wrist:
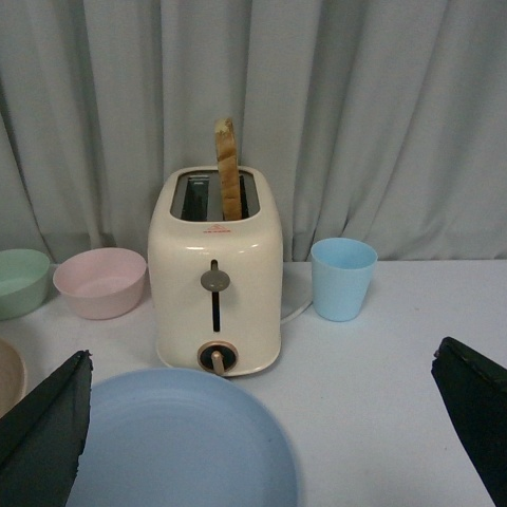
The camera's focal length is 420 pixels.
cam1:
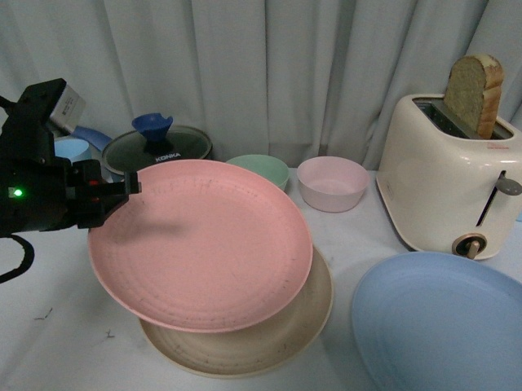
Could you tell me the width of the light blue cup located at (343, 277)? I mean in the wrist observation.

Approximately 6.6 cm.

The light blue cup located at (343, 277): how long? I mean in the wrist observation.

Approximately 10.2 cm.

